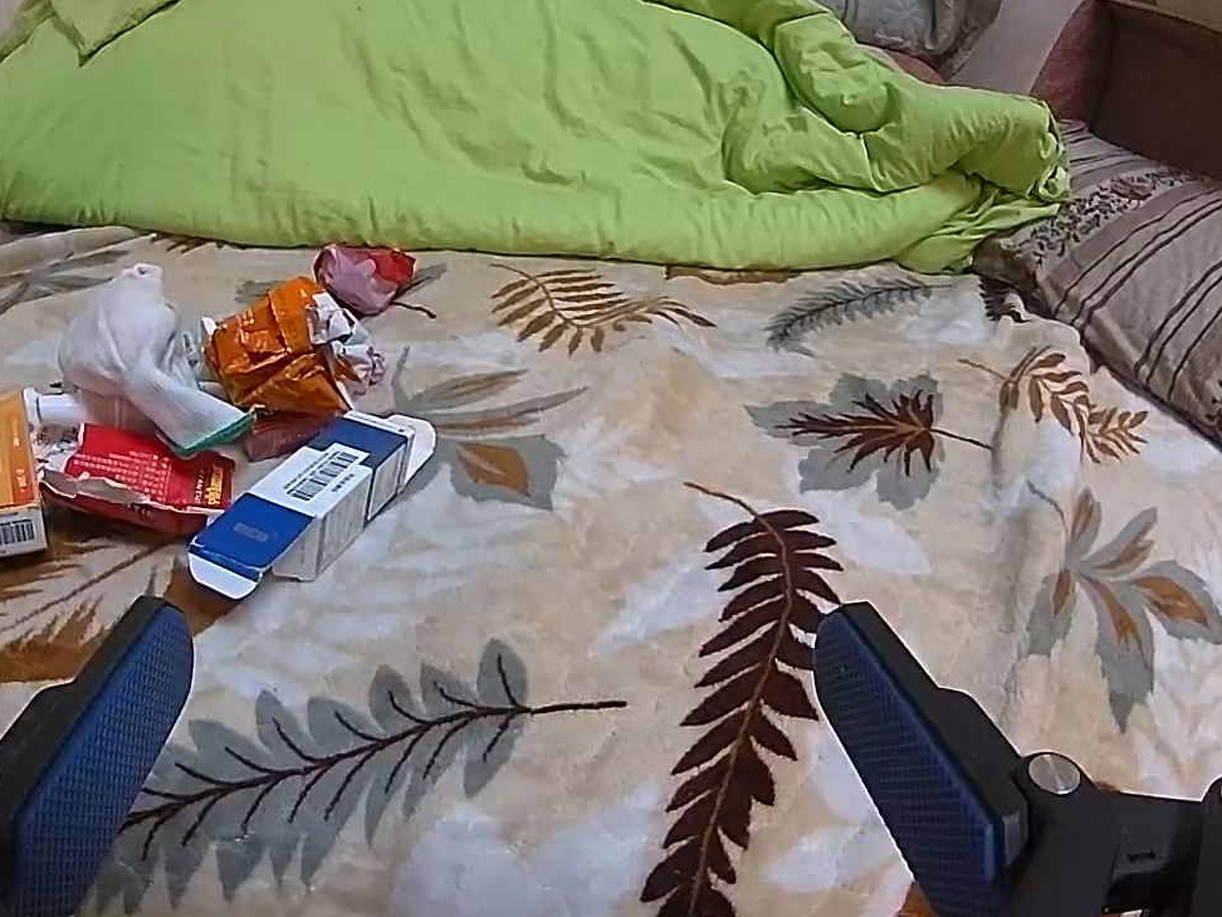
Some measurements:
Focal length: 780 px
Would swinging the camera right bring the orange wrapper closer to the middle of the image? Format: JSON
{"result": "no"}
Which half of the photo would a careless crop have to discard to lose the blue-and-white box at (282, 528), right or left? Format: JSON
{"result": "left"}
